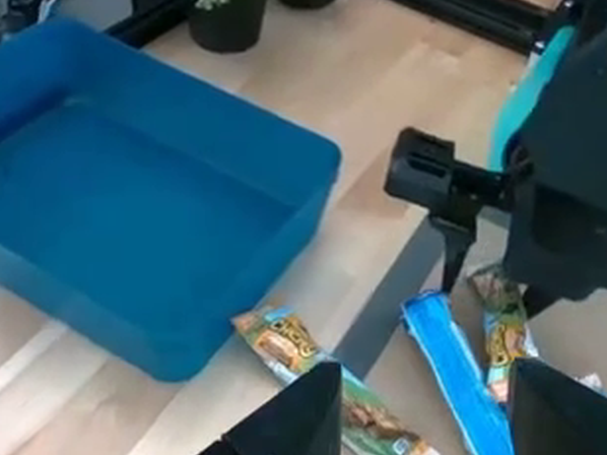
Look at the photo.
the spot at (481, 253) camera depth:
18.5 in
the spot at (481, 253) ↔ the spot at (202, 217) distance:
8.2 in
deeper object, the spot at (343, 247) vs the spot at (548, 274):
the spot at (343, 247)
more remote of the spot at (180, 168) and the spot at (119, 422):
the spot at (180, 168)
